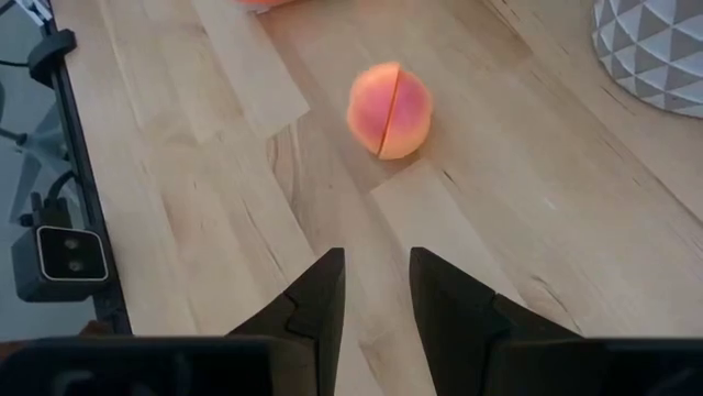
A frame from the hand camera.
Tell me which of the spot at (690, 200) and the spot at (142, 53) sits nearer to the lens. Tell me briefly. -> The spot at (690, 200), by the look of it.
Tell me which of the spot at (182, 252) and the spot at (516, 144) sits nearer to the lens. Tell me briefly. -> The spot at (516, 144), by the look of it.
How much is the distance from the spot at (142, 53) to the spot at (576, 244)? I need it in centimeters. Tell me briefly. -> Just about 38.3cm.
